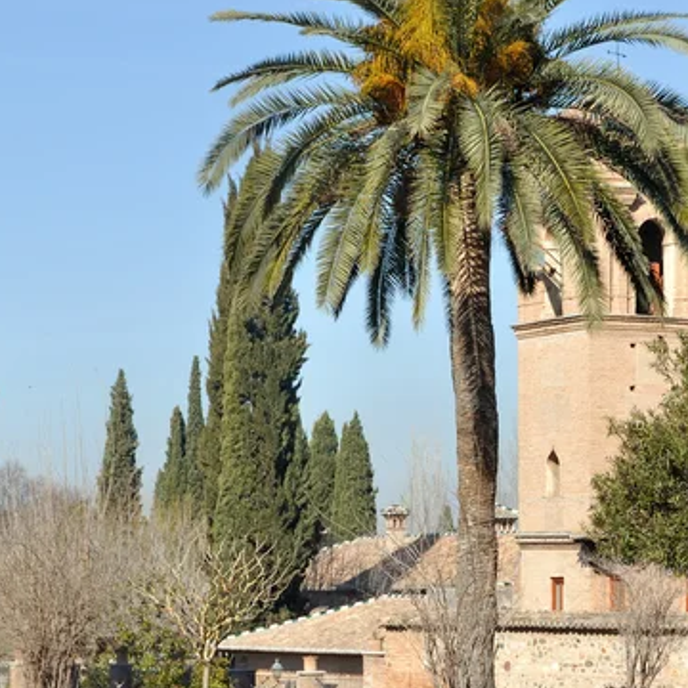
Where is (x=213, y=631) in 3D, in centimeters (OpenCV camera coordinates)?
(-235, 517, 3795)

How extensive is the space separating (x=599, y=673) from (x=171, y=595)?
8749mm

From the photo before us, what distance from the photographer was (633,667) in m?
36.5

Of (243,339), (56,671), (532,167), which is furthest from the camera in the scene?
(243,339)

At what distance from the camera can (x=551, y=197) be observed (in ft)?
83.6

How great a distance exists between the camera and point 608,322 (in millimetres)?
47309

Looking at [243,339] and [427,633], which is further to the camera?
[243,339]

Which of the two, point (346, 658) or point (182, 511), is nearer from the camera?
point (346, 658)

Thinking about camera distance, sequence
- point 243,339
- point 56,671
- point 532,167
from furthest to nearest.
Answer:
point 243,339, point 56,671, point 532,167

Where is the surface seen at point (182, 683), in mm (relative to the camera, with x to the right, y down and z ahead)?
(-3210, 6746, 41993)

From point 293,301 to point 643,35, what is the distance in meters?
35.8

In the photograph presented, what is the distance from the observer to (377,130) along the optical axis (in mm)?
26950

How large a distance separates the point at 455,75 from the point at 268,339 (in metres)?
35.1

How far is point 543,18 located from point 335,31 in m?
2.61

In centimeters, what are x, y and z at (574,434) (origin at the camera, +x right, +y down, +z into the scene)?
(520, 205, 4750)

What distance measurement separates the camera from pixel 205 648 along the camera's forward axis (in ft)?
121

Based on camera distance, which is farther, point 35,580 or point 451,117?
point 35,580

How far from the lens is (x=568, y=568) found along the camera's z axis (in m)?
47.0

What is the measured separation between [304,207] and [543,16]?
3804 mm

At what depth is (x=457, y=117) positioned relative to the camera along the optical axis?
25364 millimetres

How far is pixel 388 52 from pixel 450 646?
7.54m

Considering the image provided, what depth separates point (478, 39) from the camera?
25925 millimetres

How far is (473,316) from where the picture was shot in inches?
1038
